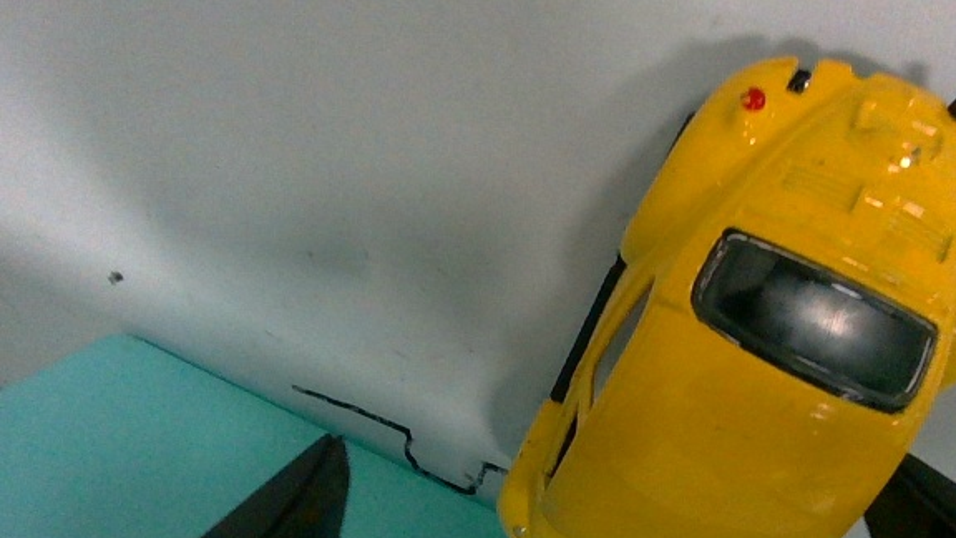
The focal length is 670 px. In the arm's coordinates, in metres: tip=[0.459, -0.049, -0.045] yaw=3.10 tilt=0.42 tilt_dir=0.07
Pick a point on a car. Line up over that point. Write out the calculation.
Car: pixel (780, 349)
Going straight down, the gripper lands at: (588, 439)
Offset right in the picture ≈ 0.023 m
Offset up in the picture ≈ 0.029 m
Picture right, in the arm's axes = (cos(yaw), sin(yaw)) = (cos(3.10), sin(3.10)) = (-0.999, 0.042)
Picture up, in the arm's axes = (-sin(yaw), cos(yaw)) = (-0.042, -0.999)
Move = offset right × picture right + offset up × picture up = 0.023 × (-0.999, 0.042) + 0.029 × (-0.042, -0.999) = (-0.024, -0.028) m
Goal = tip + move = (0.459, -0.049) + (-0.024, -0.028) = (0.435, -0.077) m
Distance to move = √((-0.024)² + (-0.028)²) = 0.037 m
Lined up already (within 0.02 m)? 0.037 ≥ 0.02, so no
